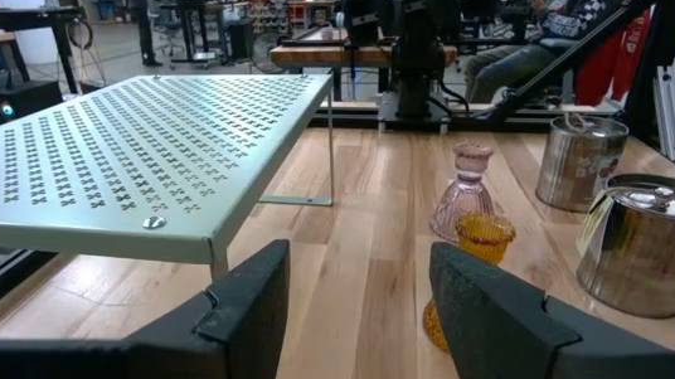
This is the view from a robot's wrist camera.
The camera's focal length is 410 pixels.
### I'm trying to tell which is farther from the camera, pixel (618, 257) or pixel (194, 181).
Pixel (618, 257).

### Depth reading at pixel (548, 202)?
Approximately 19.2 inches.

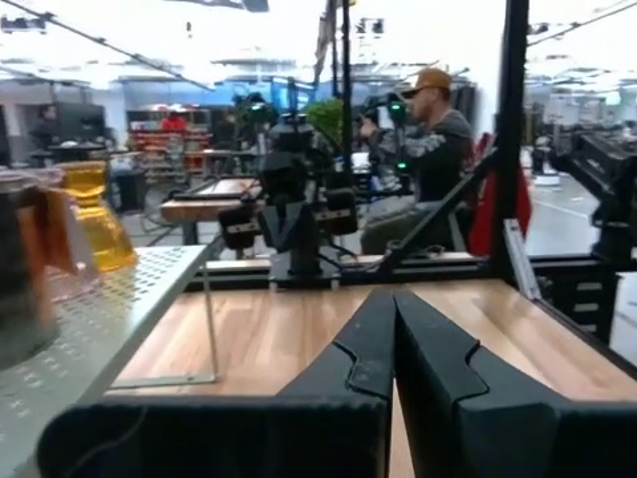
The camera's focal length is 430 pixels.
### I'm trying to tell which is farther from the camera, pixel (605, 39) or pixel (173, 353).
Pixel (605, 39).

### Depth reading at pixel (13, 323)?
Approximately 8.9 inches.

